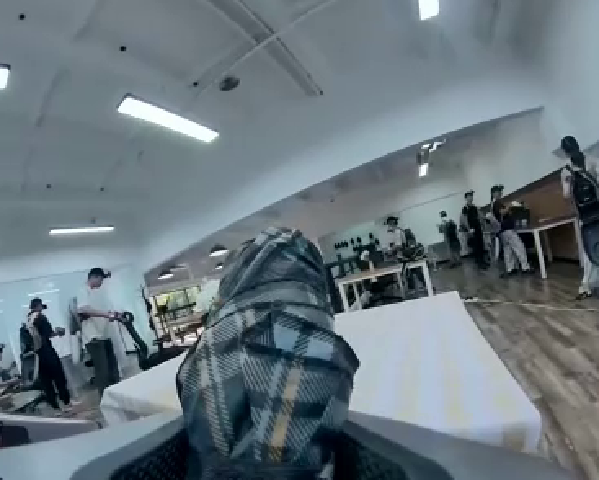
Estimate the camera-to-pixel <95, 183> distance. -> 5.43 meters
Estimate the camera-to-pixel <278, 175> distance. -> 5.74 meters
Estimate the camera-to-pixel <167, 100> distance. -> 4.31 meters
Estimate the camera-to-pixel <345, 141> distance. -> 5.17 meters
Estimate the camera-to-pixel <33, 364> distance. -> 3.26 meters
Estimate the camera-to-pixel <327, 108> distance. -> 5.20 meters
